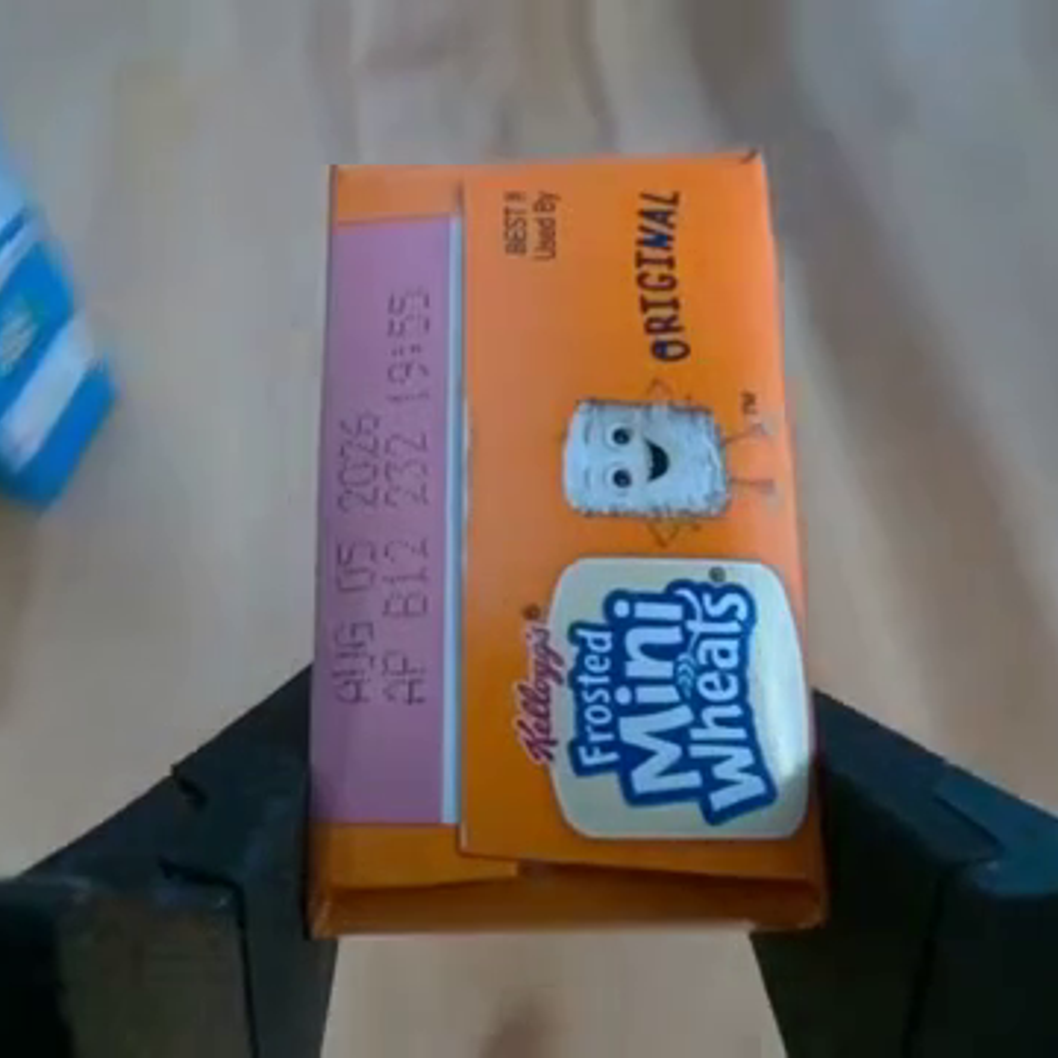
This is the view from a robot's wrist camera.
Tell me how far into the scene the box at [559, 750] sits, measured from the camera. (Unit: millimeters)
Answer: 77 mm
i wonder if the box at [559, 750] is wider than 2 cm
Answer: yes
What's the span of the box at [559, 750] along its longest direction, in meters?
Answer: 0.069 m
